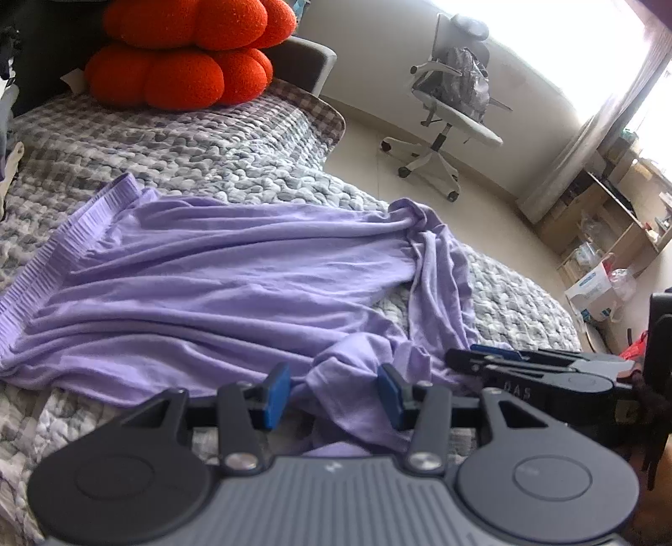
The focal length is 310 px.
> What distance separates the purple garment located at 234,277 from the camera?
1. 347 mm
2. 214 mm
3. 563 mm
2. 214 mm
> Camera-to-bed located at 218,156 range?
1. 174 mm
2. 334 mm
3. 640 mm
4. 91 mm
2. 334 mm
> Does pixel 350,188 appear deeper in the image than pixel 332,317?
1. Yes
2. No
1. Yes
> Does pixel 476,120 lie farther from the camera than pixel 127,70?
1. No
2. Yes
2. Yes
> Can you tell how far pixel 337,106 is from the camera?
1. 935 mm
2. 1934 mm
2. 1934 mm
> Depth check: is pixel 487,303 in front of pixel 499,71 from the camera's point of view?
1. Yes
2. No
1. Yes
